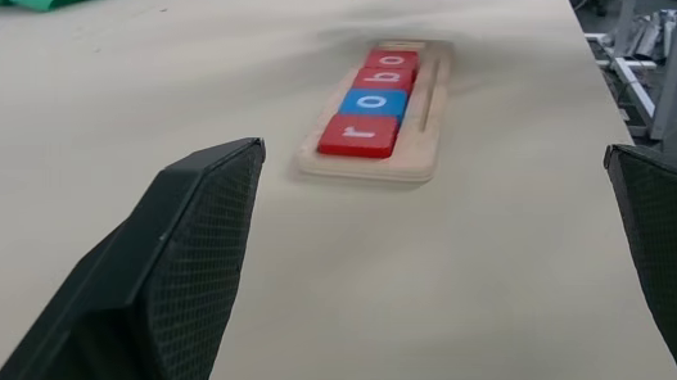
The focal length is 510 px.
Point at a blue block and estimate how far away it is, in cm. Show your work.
Position in the image: (364, 102)
Edges: (344, 100), (405, 105)
Size in the image = √((405 − 344)² + (105 − 100)²) = 61 px
Actual size ≈ 3.0 cm
Depth = focal length × actual size / size in the image = 510 × 3.0 / 61 = 25.1 cm
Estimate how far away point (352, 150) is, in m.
0.207
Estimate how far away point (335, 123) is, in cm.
22.2
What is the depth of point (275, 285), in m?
0.134
